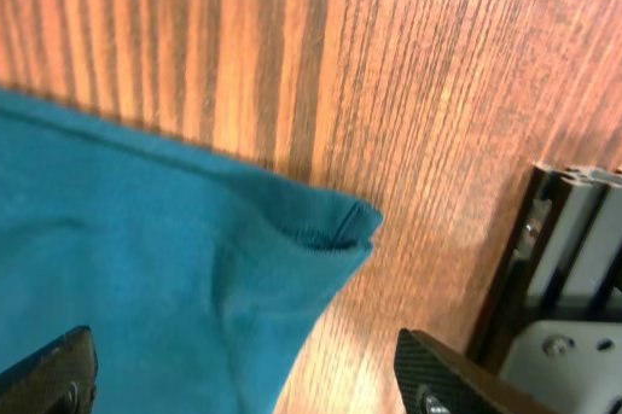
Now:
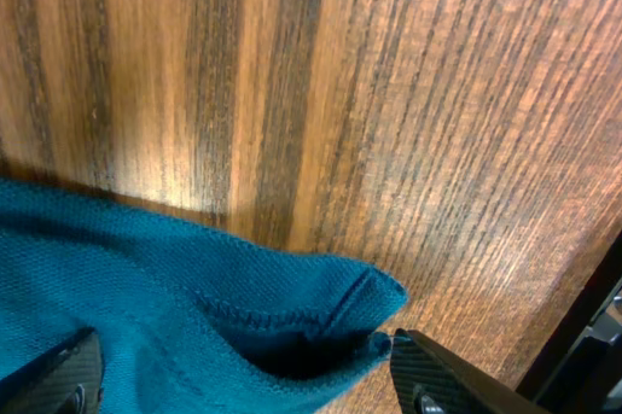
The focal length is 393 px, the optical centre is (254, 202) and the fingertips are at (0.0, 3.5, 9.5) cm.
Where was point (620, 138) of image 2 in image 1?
[510, 118]
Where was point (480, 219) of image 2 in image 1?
[428, 170]
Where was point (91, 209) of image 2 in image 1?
[201, 156]
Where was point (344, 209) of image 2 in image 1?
[342, 160]
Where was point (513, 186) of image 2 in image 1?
[447, 148]
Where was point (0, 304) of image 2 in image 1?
[145, 212]
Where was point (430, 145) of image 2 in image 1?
[390, 121]
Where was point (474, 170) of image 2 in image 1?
[419, 138]
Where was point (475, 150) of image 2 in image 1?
[418, 125]
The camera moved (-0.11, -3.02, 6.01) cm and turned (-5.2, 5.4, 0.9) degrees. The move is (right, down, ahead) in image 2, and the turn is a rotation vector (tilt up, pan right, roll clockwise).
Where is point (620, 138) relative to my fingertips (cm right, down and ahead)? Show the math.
Same point in image 1: (510, 118)
Lens distortion: small
With the camera's turn undone = (510, 118) rotated by (5.2, -5.4, -0.9) degrees = (464, 82)
Disparity in x = 464 - 620 = -156 px
Pixels from centre = 464 - 254 = 210 px
Depth = (focal length * move right - pixels from centre * move ahead) / disparity = (393 * (-0.11) - 210 * 6.01) / (-156) = (-43.23 - 1262.1) / (-156) = -1305.33 / (-156) = 8.4 cm
Right of the camera = (x - centre x) * depth / focal length = (620 - 254) * 8.4 / 393 = 7.8 cm
Down from the camera = (y - centre y) * depth / focal length = (138 - 202) * 8.4 / 393 = -1.4 cm
From the fingertips = (right, down, depth) - fingertips = (7.8, -1.4, 8.4) - (0.0, 3.5, 9.5) = (7.8, -4.9, -1.1) cm
If I closed now, would that point be between the fingertips? no
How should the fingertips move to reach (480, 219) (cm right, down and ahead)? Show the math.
Same point in image 1: (428, 170)
Lens distortion: small
With the camera's turn undone = (428, 170) rotated by (5.2, -5.4, -0.9) degrees = (386, 133)
Disparity in x = 386 - 480 = -94 px
Pixels from centre = 386 - 254 = 132 px
Depth = (focal length * move right - pixels from centre * move ahead) / disparity = (393 * (-0.11) - 132 * 6.01) / (-94) = (-43.23 - 793.32) / (-94) = -836.55 / (-94) = 8.9 cm
Right of the camera = (x - centre x) * depth / focal length = (480 - 254) * 8.9 / 393 = 5.1 cm
Down from the camera = (y - centre y) * depth / focal length = (219 - 202) * 8.9 / 393 = 0.4 cm
From the fingertips = (right, down, depth) - fingertips = (5.1, 0.4, 8.9) - (0.0, 3.5, 9.5) = (5.1, -3.1, -0.6) cm
If I closed now, would that point be between the fingertips? no
